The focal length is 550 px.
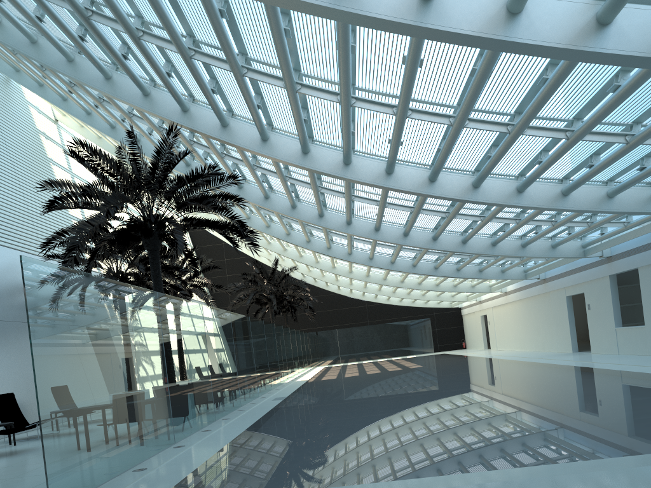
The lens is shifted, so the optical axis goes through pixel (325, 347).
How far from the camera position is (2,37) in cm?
1259

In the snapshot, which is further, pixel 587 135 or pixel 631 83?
pixel 587 135

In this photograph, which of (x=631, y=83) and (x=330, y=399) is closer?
(x=631, y=83)

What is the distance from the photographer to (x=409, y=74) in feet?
25.2

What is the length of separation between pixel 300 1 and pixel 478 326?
33413mm

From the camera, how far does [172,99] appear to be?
12.4 meters

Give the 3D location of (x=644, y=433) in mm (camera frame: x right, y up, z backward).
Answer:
(3617, -981, -6275)

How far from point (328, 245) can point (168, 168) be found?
39.3ft

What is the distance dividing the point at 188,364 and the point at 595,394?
298 inches

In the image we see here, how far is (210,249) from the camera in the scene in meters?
43.7

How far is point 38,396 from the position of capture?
565 centimetres

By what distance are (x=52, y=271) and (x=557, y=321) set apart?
2130 cm

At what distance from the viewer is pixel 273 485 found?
5.88 m

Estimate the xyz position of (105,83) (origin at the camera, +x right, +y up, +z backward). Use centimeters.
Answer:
(-496, 594, -1248)

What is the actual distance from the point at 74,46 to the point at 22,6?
2.07 m

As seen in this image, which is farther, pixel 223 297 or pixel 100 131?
pixel 223 297

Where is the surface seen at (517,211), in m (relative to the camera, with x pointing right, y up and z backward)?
(5.24, 3.68, -15.09)

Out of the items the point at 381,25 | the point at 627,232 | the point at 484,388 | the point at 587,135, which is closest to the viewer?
the point at 381,25

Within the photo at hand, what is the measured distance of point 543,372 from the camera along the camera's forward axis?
15.4 meters

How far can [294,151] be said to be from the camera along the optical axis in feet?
40.3

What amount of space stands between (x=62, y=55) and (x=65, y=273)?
8818mm

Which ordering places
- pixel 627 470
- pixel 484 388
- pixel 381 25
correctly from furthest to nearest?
pixel 484 388 → pixel 381 25 → pixel 627 470

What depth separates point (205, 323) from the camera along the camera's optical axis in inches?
493
